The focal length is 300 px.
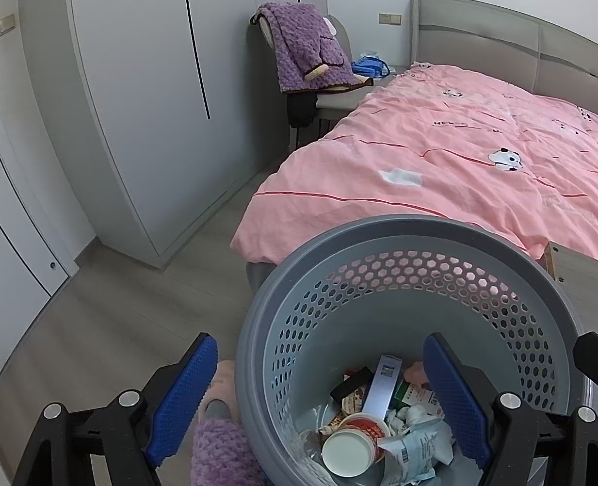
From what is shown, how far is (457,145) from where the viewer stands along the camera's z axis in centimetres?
60.1

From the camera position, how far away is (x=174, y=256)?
1.262 meters

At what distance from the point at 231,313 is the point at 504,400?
1014 mm

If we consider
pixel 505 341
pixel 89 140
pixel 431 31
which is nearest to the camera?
pixel 505 341

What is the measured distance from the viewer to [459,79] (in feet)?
4.222

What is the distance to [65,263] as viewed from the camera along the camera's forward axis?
3.918 ft

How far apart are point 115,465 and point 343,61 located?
1593 mm

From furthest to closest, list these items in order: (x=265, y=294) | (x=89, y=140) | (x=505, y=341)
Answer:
(x=89, y=140) > (x=505, y=341) > (x=265, y=294)

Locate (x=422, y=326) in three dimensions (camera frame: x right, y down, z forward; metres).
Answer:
(0.147, 0.099, 0.325)

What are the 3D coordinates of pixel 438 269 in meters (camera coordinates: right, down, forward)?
(0.140, 0.025, 0.277)

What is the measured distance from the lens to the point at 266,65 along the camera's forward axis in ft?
4.714

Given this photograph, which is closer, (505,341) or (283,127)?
(505,341)

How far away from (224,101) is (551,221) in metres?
1.344

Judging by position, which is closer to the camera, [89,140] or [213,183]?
[89,140]

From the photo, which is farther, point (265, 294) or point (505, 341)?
point (505, 341)

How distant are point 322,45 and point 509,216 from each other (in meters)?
1.192

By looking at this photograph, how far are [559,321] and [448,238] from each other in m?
0.131

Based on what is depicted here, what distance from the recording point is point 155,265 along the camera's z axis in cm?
121.0

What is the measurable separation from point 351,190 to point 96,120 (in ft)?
2.792

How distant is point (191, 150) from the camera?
3.906ft

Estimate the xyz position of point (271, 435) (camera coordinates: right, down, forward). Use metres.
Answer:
(-0.017, 0.104, 0.138)

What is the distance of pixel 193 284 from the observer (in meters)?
1.123

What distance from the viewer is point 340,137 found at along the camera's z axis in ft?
2.240
